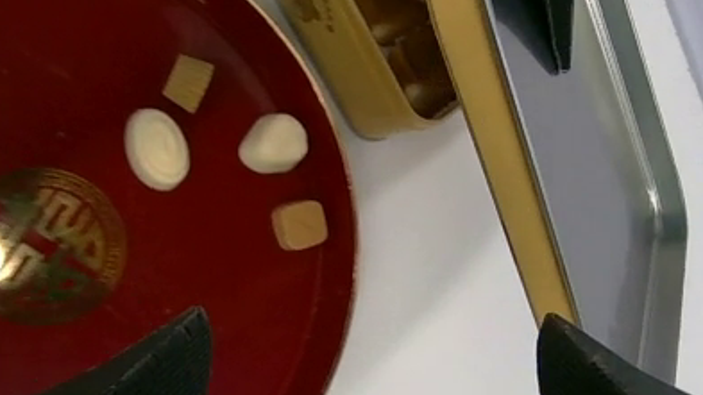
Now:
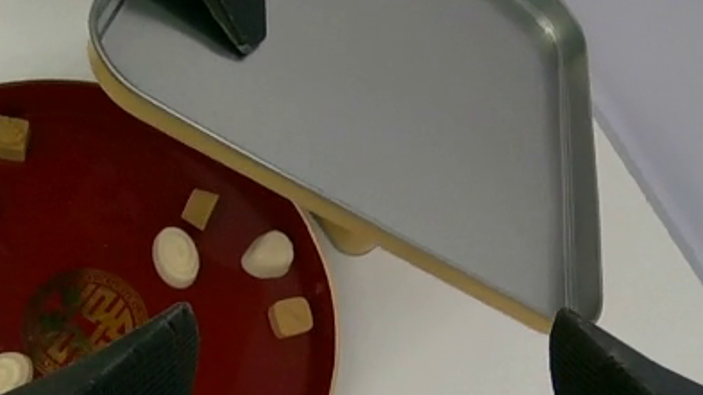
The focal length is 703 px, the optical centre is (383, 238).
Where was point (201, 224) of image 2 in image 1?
[190, 105]
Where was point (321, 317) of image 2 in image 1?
[337, 226]
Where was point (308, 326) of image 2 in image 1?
[321, 237]
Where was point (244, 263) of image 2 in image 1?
[242, 155]
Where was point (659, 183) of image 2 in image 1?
out of view
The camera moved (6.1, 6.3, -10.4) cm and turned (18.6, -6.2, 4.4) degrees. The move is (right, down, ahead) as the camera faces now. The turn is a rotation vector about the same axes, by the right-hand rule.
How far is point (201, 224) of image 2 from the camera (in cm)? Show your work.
Same point in image 1: (190, 105)
Lens distortion: small
With the camera's turn undone = (190, 105) rotated by (-18.6, 6.2, -4.4) degrees = (270, 348)
Parallax in y = 348 - 224 = 124 px
Pixels from centre = 348 - 238 = 110 px
Depth = (focal length · move down - pixels from centre · move ahead) / parallax = (703 · 6.3 - 110 · (-10.4)) / 124 = (4428.9 - (-1144)) / 124 = 5572.9 / 124 = 44.9 cm
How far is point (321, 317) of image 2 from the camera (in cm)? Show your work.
Same point in image 1: (337, 226)
Lens distortion: small
With the camera's turn undone = (337, 226) rotated by (-18.6, 6.2, -4.4) degrees = (422, 462)
Parallax in y = 462 - 317 = 145 px
Pixels from centre = 462 - 238 = 224 px
Depth = (focal length · move down - pixels from centre · move ahead) / parallax = (703 · 6.3 - 224 · (-10.4)) / 145 = (4428.9 - (-2329.6)) / 145 = 6758.5 / 145 = 46.6 cm
